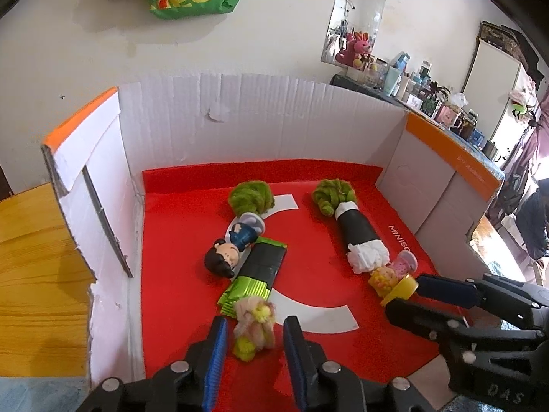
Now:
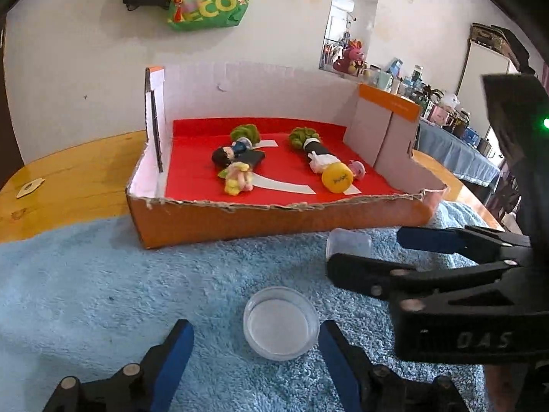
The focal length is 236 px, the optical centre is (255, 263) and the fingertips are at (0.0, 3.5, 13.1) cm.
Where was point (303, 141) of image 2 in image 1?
[335, 207]
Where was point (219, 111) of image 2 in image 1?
[210, 152]
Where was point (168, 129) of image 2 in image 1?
[137, 184]
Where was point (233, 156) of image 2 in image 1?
[237, 258]
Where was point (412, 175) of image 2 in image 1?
[467, 263]
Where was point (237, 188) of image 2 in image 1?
[252, 352]
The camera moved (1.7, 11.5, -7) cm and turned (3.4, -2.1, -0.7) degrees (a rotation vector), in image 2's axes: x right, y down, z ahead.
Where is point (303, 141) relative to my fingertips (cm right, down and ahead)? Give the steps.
Same point in image 1: (335, 207)
Lens distortion: too large to triangulate
Depth ≈ 26.3 cm
Right of the camera ≈ 6.0 cm
Down from the camera ≈ -15.2 cm
From the fingertips = (right, down, depth) - fingertips = (6.0, -15.2, 26.3) - (0.0, 3.5, 13.1) = (6.0, -18.7, 13.2) cm
Would closing now pinch that exact spot? no
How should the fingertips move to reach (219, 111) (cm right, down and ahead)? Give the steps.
Same point in image 1: (210, 152)
Lens distortion: too large to triangulate
Depth ≈ 25.6 cm
Right of the camera ≈ -4.7 cm
Down from the camera ≈ -19.7 cm
From the fingertips = (right, down, depth) - fingertips = (-4.7, -19.7, 25.6) - (0.0, 3.5, 13.1) = (-4.7, -23.2, 12.5) cm
Would closing now pinch that exact spot? no
